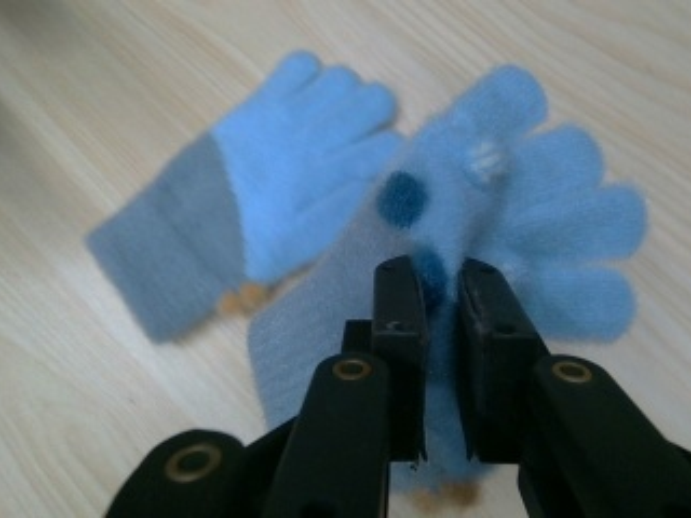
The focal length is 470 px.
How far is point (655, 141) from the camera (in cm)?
20.4
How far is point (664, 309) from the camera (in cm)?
18.7
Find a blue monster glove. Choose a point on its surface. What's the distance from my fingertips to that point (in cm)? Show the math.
Where the fingertips would meet: at (422, 286), depth ≈ 11.2 cm
Blue monster glove: at (247, 203), depth ≈ 18.9 cm
Ahead = object depth - fingertip depth = 18.9 - 11.2 = 7.7 cm
Right of the fingertips ≈ -6.5 cm
Down from the fingertips ≈ -2.9 cm
Total distance = sqrt(ahead^2 + right^2 + down^2) = sqrt(7.7^2 + (-6.5)^2 + (-2.9)^2) = 10.5 cm
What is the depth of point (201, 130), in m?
0.209
